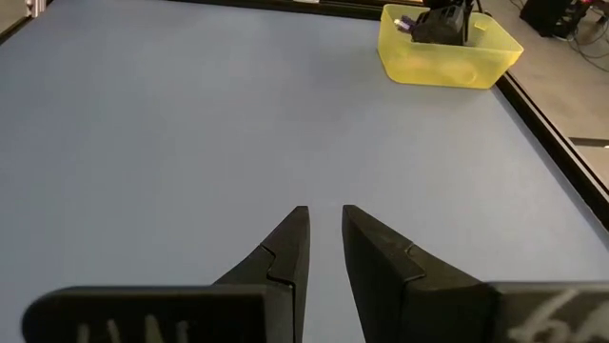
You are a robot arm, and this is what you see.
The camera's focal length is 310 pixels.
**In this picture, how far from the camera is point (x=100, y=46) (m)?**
Depth: 0.432 metres.

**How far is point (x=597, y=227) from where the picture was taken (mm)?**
About 321 millimetres from the camera.

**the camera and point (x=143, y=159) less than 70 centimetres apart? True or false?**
true

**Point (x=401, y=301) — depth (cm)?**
Depth: 6.3 centimetres.

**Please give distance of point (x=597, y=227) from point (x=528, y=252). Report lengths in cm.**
Just about 10.2 centimetres.

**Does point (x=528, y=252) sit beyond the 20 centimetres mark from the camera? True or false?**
true

